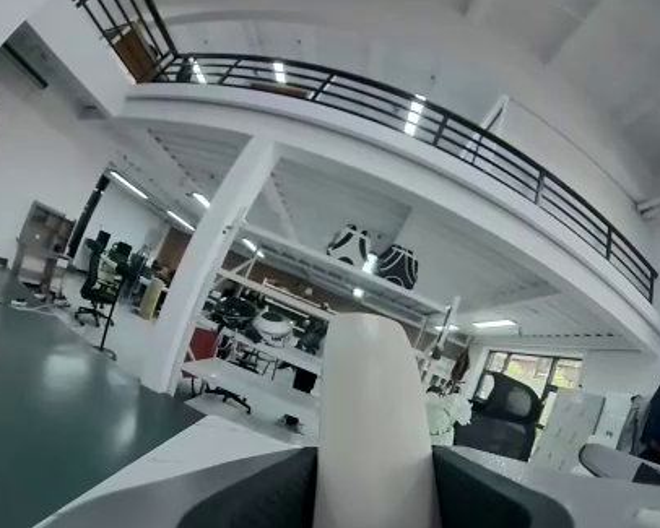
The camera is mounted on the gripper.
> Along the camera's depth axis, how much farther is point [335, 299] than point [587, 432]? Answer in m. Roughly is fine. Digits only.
5.0
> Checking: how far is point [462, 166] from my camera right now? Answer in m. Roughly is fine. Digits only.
1.9
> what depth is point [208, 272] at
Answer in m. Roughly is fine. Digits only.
2.0
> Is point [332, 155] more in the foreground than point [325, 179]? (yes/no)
yes
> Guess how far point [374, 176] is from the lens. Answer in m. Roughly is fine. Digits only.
2.0
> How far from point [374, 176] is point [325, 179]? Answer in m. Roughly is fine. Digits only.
1.0
